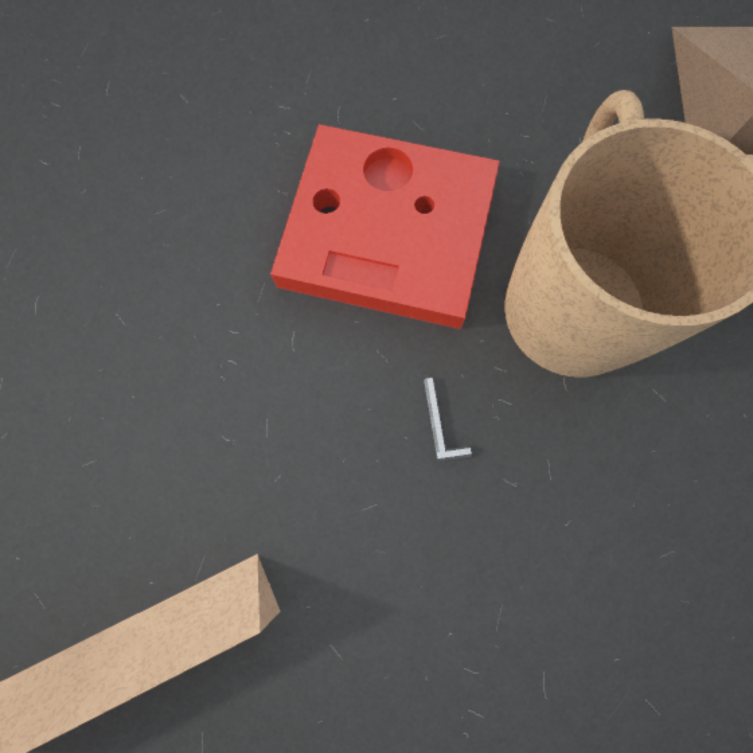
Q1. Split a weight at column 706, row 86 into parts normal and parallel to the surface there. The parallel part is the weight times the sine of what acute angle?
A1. About 90 deg.

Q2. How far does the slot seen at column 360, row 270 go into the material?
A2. About 0.3 centimetres.

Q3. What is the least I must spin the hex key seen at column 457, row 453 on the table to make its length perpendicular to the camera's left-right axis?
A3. About 4 deg.

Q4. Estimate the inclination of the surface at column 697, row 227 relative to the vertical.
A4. About 2 deg.

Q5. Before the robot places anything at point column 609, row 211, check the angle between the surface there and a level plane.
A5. About 87 deg.

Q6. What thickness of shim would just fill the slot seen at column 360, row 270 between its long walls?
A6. About 1.6 centimetres.

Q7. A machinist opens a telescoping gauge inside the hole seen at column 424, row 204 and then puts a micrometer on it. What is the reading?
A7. About 1.2 centimetres.

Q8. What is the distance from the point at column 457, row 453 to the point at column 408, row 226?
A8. About 12.9 centimetres.

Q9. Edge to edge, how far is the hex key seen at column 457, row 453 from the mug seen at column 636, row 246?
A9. About 5.1 centimetres.

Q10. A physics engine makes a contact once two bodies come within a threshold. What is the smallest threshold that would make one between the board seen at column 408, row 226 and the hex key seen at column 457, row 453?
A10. About 3.3 centimetres.

